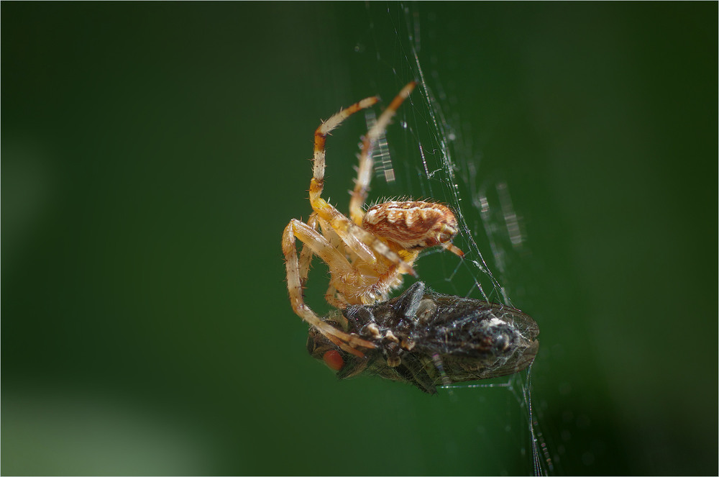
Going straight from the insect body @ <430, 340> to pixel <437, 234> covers 0.2 in.
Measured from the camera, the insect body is 0.9 in away.
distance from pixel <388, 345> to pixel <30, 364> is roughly 1.2 in
